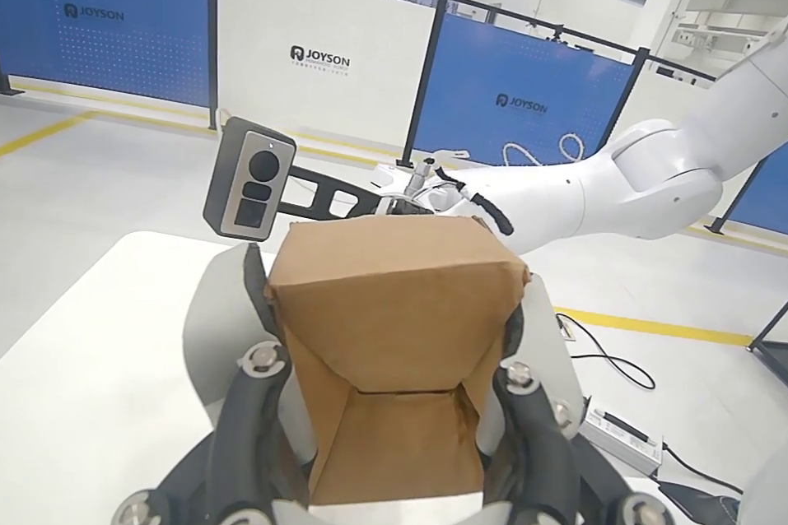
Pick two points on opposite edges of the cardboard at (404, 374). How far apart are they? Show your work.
Real size ≈ 9.8 cm
Endpoints: (393, 216), (414, 497)
Size in pixels = √((414 - 393)² + (497 - 216)²) = 282 px
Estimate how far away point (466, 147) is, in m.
2.948
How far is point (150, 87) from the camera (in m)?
2.659
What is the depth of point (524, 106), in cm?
274.1
